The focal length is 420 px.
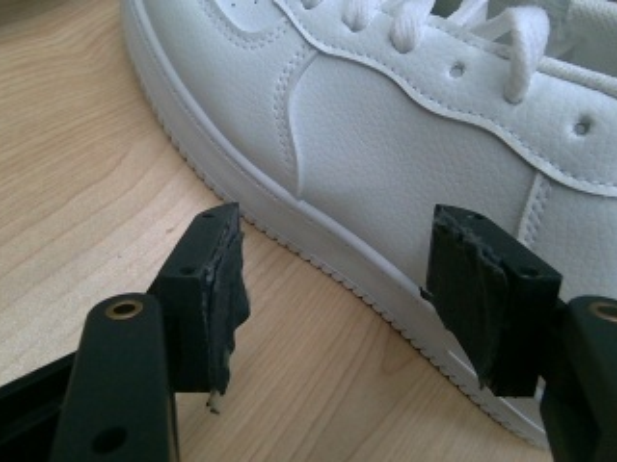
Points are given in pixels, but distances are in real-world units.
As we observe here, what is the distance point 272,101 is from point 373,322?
92 mm

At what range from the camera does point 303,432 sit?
143mm

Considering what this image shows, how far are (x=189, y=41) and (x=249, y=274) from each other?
0.08 m

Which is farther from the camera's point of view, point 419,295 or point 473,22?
point 419,295

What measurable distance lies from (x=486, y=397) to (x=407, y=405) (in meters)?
0.03

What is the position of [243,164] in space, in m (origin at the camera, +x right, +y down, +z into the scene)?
(-0.022, -0.023, 0.143)

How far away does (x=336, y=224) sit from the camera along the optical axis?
5.53 inches

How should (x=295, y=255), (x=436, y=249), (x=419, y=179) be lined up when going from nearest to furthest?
(x=436, y=249)
(x=419, y=179)
(x=295, y=255)

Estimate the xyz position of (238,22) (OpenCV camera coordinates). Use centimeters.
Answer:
(-2.2, -6.6, 13.1)

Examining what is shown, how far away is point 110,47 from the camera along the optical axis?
17.5 cm

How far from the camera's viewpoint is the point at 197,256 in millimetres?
80

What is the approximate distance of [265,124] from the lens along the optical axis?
133mm

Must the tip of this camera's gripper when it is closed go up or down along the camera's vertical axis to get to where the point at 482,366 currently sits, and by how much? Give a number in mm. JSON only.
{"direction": "down", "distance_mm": 24}

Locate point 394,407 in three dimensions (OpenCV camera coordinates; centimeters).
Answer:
(3.2, 6.5, 15.6)

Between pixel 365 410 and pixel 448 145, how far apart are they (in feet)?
0.32

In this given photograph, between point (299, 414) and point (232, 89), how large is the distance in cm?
11.2

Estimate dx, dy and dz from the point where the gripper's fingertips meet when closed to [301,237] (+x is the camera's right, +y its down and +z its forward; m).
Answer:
(-0.009, 0.001, 0.043)

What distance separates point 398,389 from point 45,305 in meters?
0.13

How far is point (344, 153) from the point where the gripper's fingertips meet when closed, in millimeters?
31

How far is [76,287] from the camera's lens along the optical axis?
0.449 ft

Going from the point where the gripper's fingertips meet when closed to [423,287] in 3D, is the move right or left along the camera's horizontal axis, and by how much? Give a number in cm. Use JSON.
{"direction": "right", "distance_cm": 3.0}

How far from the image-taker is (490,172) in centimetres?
10.8

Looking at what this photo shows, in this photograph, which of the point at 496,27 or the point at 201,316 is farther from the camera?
the point at 496,27

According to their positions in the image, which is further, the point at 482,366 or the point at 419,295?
the point at 419,295

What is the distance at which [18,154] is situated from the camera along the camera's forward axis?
147 millimetres

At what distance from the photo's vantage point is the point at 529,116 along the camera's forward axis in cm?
10.0

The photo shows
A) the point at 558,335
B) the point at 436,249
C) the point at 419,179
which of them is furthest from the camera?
the point at 419,179
